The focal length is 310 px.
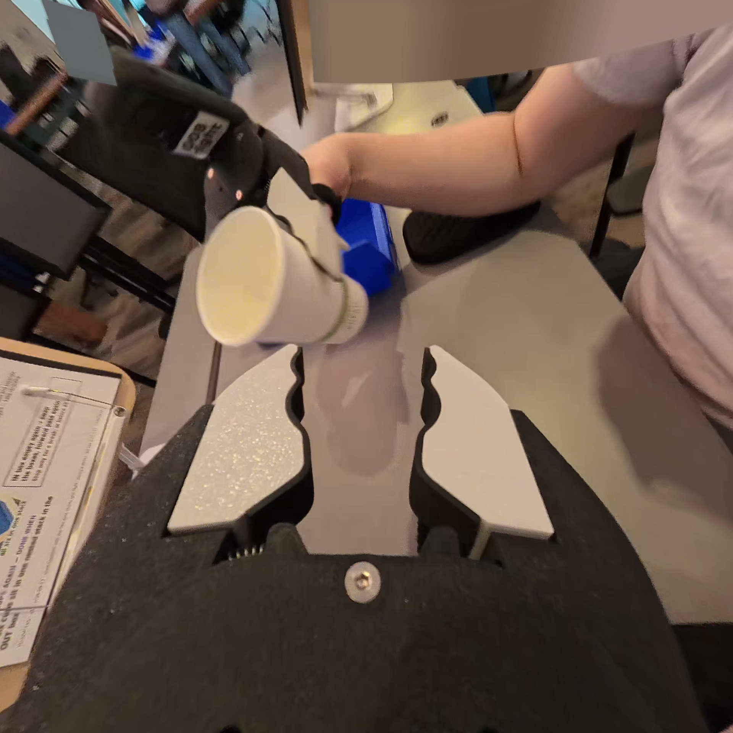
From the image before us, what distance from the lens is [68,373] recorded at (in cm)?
38.0

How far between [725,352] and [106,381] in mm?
646

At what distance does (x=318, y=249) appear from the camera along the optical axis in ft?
0.68

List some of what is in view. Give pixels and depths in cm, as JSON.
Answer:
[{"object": "grey desk", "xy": [496, 317], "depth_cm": 37.2}]

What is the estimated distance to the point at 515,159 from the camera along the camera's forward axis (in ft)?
1.11

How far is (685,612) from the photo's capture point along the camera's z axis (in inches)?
8.50

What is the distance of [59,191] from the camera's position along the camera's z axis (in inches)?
29.46

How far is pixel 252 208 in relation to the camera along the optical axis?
19.4 centimetres

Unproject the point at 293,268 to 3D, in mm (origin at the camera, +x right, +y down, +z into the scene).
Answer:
(-44, -59, 184)

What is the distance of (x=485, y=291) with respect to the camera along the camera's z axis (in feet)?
1.29

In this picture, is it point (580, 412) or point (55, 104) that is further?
point (55, 104)

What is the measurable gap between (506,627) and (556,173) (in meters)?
0.42

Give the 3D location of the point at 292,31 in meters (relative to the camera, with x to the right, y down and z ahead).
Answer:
(-0.148, -0.666, 0.611)

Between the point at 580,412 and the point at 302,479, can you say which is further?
the point at 580,412

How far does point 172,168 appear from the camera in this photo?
1.15 meters

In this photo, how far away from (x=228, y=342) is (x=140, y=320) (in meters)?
2.88

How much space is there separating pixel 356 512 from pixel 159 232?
3.80 meters

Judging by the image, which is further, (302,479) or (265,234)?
(265,234)
